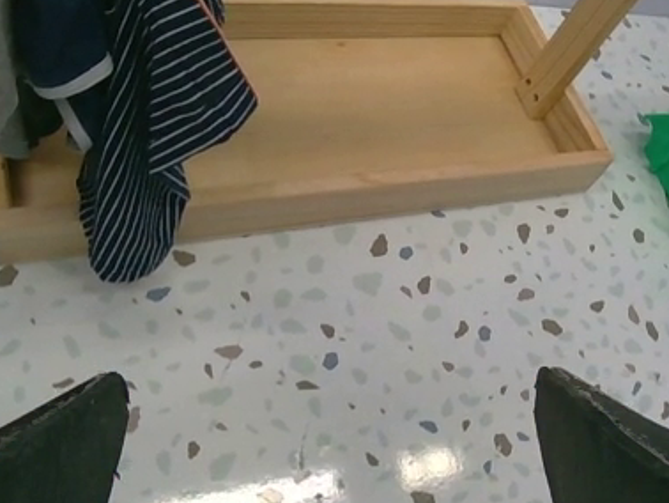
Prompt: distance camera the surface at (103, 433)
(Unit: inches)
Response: 5.3 inches

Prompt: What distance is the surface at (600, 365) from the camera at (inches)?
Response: 24.4 inches

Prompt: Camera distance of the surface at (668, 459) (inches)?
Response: 3.6 inches

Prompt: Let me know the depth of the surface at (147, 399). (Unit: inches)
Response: 19.8 inches

